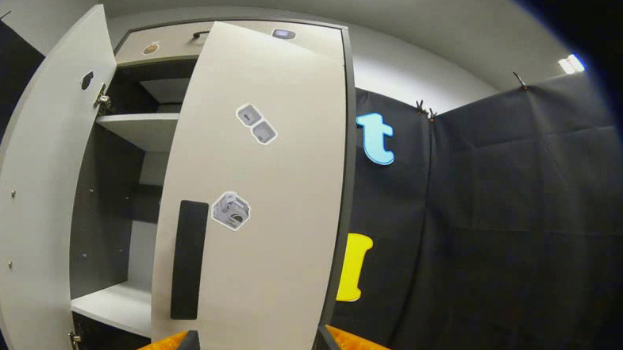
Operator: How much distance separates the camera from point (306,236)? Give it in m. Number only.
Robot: 0.344
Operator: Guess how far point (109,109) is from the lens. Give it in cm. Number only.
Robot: 40.6
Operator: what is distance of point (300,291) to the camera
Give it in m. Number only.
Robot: 0.323
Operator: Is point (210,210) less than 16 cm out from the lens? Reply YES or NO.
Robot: NO
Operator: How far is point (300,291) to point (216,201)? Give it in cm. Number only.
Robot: 18.5
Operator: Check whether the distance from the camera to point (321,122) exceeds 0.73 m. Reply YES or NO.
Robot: NO
